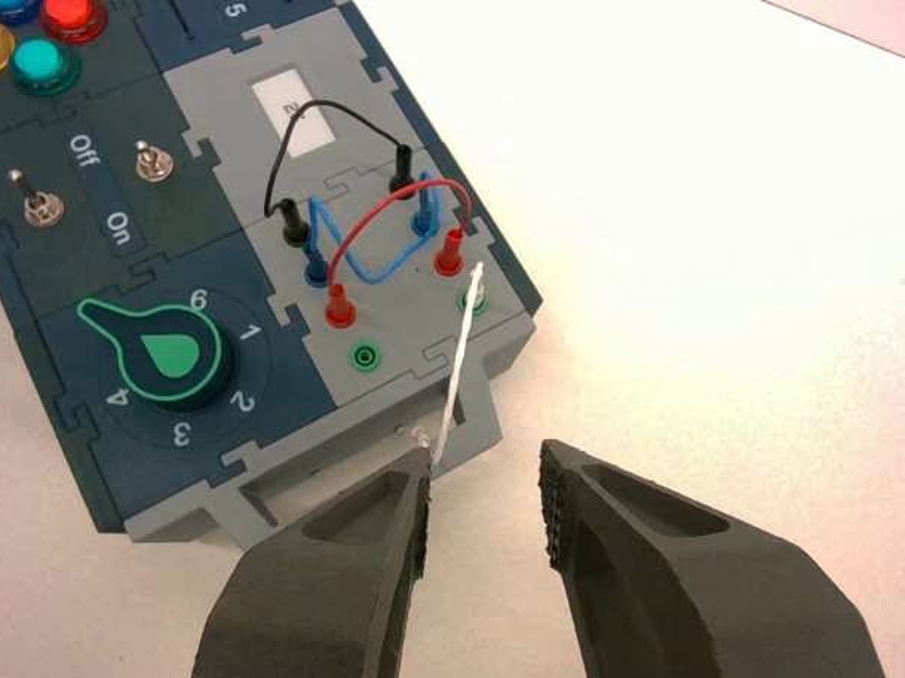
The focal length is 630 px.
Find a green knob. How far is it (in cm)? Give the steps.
Position in the image: (172, 349)
Edge pixels: (150, 400), (156, 307)
Size in the image = sqrt((156 - 150)^2 + (400 - 307)^2) = 93 px
Real size ≈ 4.0 cm
Depth = focal length * real size / size in the image = 630 * 4.0 / 93 = 27.1 cm
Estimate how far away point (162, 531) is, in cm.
26.6
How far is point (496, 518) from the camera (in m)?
0.354
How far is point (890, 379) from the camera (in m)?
0.395
